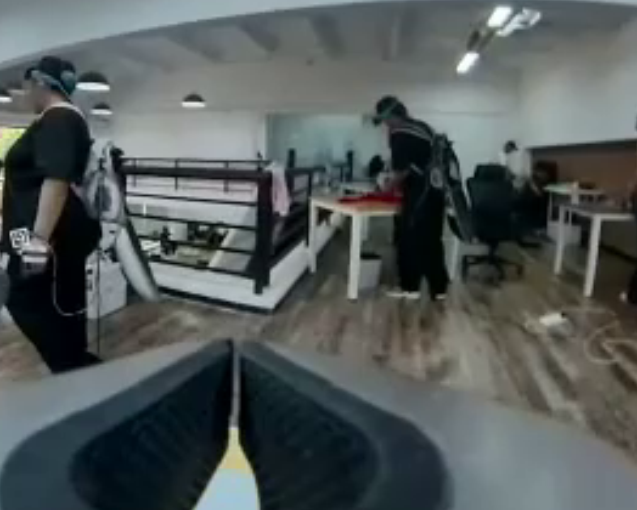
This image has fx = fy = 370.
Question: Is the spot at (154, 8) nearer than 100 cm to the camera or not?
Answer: no

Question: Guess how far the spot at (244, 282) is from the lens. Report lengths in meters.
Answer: 2.95 m

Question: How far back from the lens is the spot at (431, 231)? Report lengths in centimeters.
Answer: 300 cm

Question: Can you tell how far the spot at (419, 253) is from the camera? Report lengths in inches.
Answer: 121 in

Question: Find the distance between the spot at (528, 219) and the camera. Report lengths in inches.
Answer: 248 in

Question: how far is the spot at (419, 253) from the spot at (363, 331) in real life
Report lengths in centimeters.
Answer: 89 cm

